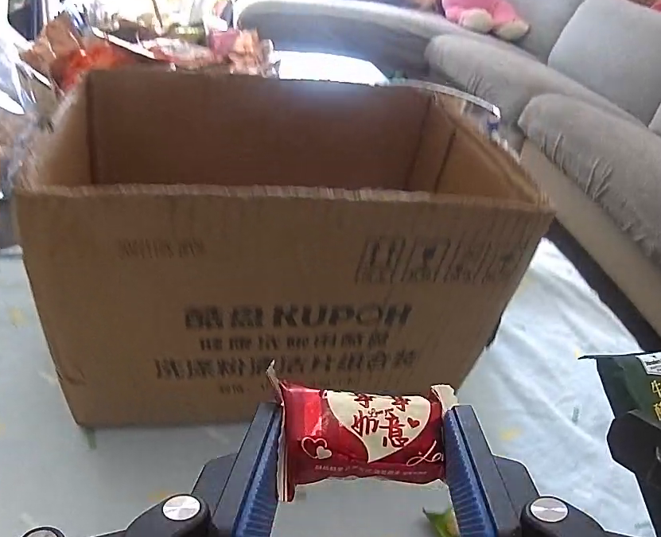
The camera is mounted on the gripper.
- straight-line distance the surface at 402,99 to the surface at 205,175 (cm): 13.8
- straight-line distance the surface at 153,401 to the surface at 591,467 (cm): 26.9
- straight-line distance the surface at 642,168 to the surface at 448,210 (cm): 92.3
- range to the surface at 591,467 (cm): 26.7
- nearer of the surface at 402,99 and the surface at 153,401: surface at 153,401
